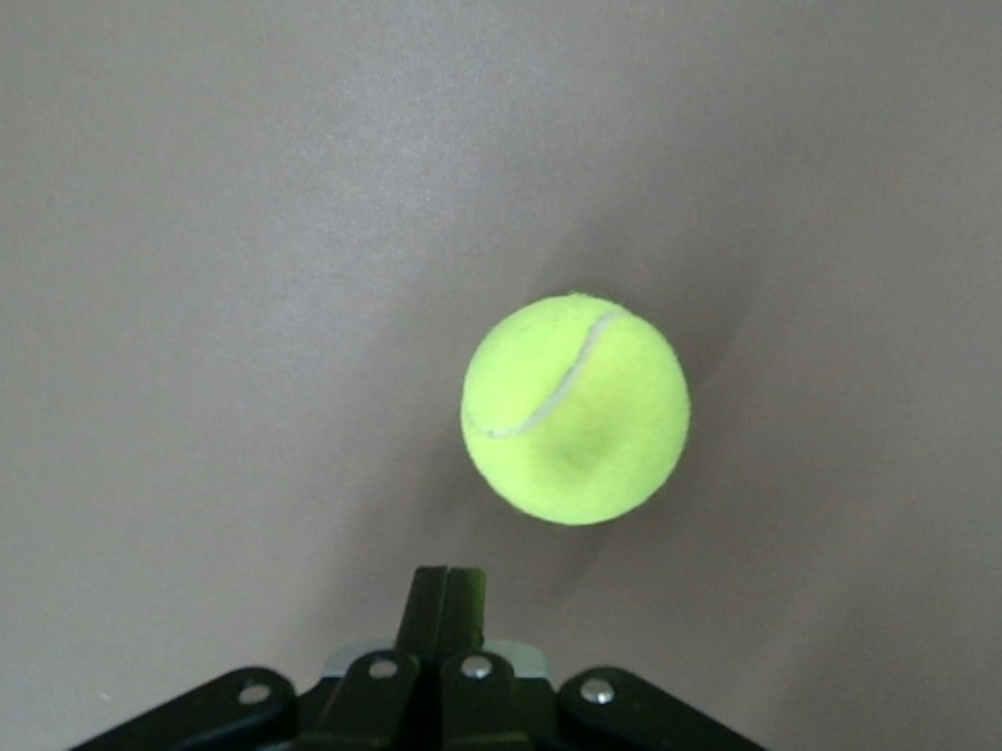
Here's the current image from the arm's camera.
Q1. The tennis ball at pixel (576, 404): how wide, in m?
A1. 0.063 meters

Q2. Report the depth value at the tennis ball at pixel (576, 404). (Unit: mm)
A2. 188 millimeters

